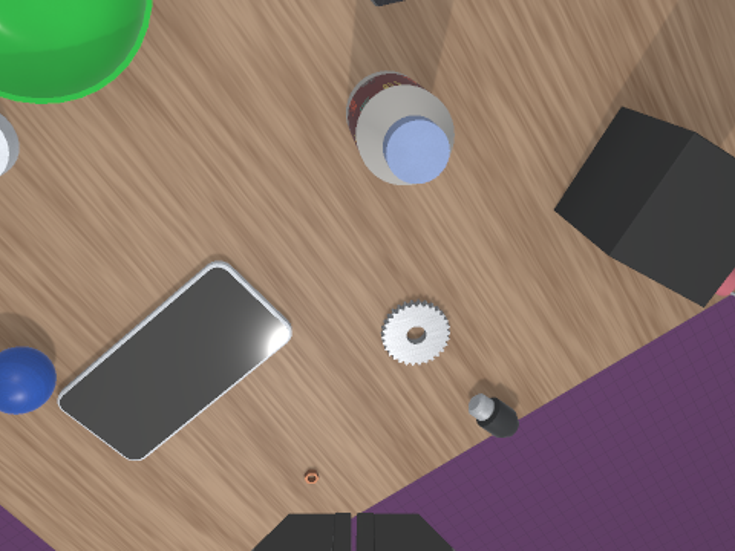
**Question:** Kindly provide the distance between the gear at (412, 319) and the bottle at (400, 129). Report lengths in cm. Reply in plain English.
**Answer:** ~18.4 cm

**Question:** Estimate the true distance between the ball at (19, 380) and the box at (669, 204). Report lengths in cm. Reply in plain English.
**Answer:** The distance is about 39.3 cm.

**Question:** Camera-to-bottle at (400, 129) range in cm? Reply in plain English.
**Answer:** It's 30.8 cm away.

